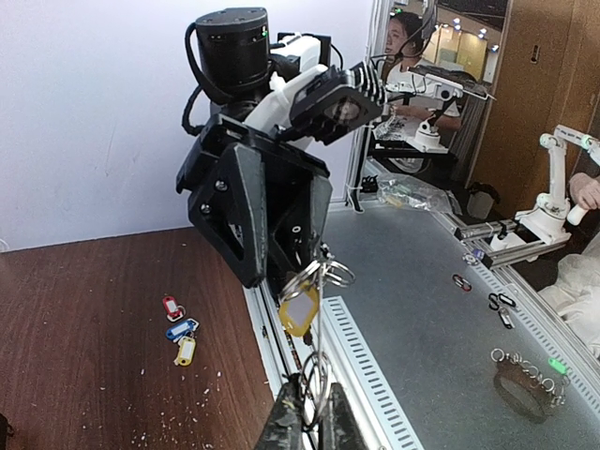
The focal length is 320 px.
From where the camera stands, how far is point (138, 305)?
0.489m

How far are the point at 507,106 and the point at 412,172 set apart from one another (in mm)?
1783

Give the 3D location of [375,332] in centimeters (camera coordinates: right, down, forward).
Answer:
(10.9, 16.1, 49.4)

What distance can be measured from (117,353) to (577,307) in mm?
901

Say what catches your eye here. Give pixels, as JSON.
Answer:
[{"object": "split ring", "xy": [315, 377]}]

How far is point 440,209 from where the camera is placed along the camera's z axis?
838 millimetres

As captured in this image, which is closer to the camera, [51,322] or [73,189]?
[51,322]

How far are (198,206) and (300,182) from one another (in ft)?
0.233

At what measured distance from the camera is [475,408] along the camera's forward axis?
376 mm

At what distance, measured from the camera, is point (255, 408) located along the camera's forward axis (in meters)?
0.372

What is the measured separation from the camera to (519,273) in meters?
0.659

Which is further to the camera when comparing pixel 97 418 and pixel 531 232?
pixel 531 232

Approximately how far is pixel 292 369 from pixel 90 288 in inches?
16.26

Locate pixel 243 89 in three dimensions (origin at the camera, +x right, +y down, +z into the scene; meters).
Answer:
(-0.052, -0.115, 0.229)

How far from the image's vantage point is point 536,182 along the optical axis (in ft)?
6.849

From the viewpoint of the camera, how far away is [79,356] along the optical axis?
38.0cm

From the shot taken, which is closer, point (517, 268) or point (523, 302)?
point (523, 302)

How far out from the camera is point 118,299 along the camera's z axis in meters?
0.491
